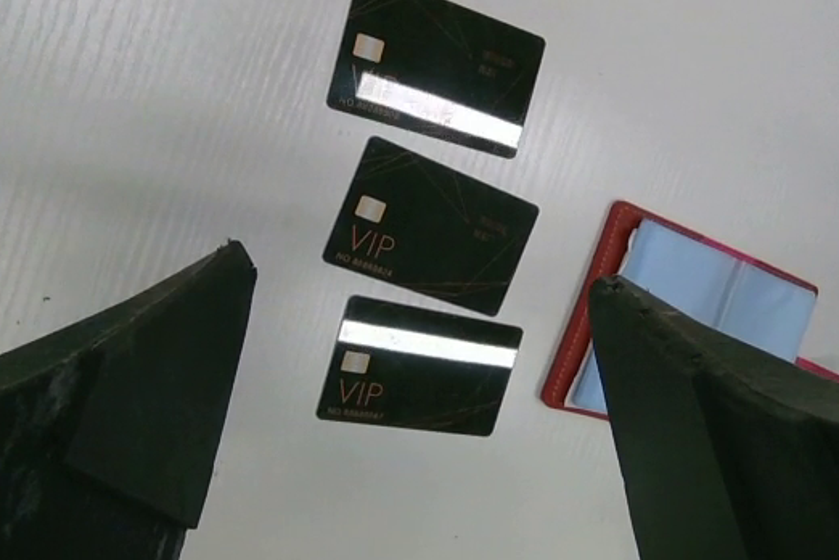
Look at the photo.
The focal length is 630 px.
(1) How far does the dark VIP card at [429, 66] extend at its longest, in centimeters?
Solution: about 8.4 cm
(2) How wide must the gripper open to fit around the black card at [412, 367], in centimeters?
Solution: about 5.2 cm
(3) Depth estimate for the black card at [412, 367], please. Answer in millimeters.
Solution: about 271 mm
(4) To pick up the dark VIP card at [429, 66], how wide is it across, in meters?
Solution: about 0.052 m
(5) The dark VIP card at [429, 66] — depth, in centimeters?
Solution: about 25.3 cm
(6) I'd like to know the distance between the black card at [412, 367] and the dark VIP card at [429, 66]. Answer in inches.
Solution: about 5.0 in
